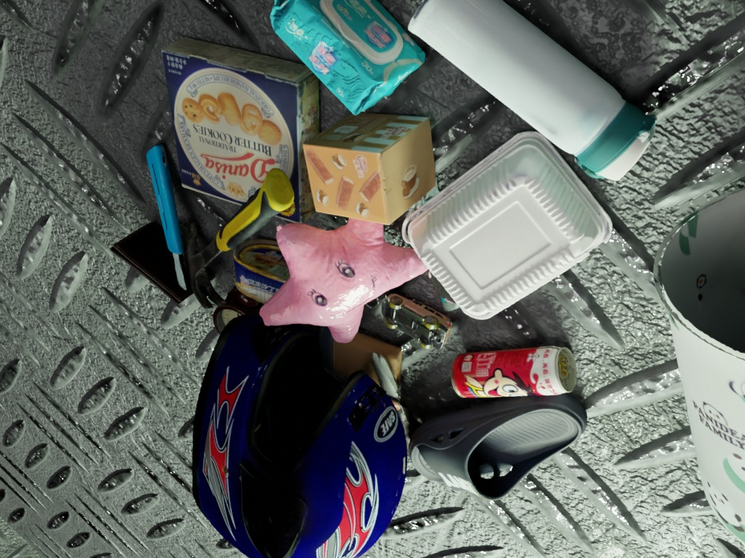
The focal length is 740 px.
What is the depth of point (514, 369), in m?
0.81
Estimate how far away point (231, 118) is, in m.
0.82
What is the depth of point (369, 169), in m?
0.70
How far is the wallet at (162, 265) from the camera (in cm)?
102.5
